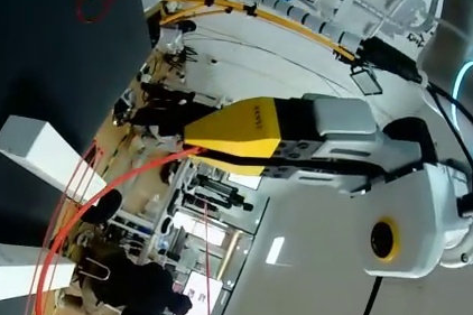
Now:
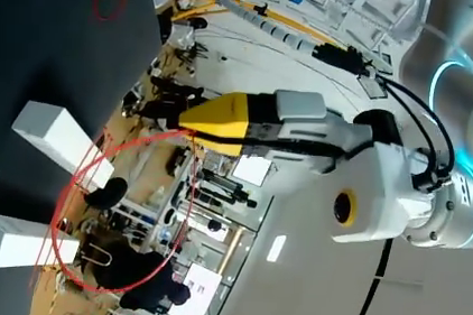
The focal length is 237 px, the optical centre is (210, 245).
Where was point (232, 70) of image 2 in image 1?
[222, 72]
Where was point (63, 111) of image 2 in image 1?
[46, 125]
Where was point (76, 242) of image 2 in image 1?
[72, 264]
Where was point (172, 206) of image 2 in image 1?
[168, 215]
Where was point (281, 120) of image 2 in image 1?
[322, 137]
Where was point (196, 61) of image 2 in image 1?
[186, 65]
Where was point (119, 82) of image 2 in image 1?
[107, 91]
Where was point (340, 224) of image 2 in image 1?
[378, 258]
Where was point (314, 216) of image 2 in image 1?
[311, 216]
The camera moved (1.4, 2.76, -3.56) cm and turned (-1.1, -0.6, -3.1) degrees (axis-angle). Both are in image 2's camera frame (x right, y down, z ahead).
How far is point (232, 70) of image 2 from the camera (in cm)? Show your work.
Match in image 1: (222, 72)
Lens distortion: too large to triangulate
Depth by eye ~ 238.5 cm
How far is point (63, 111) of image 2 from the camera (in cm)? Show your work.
Match in image 1: (46, 125)
Lens distortion: too large to triangulate
Depth by eye ~ 27.8 cm
